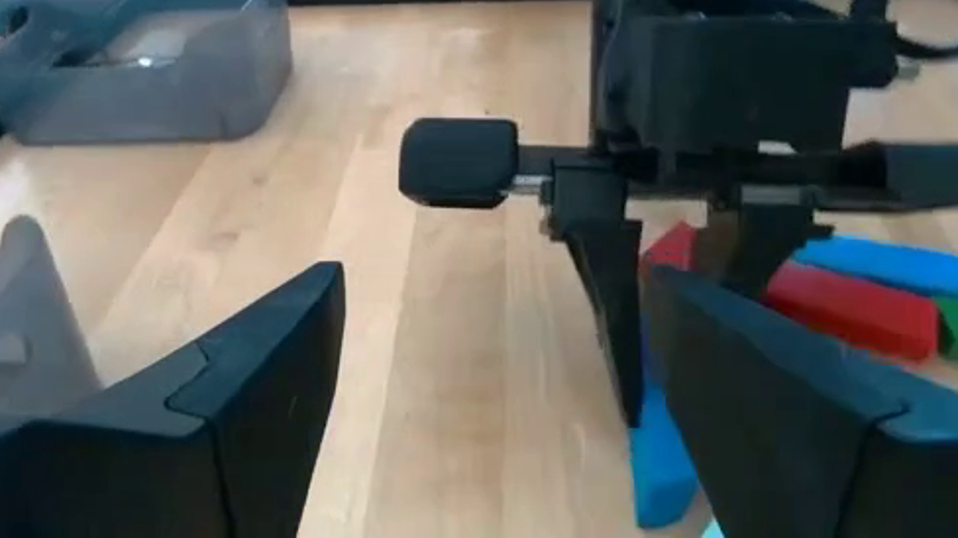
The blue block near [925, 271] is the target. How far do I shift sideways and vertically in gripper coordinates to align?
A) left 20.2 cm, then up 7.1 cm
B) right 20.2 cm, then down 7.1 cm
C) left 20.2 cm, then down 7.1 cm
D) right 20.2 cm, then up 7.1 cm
B)
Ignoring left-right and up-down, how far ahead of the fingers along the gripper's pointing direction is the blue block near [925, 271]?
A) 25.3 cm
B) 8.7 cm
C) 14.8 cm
C)
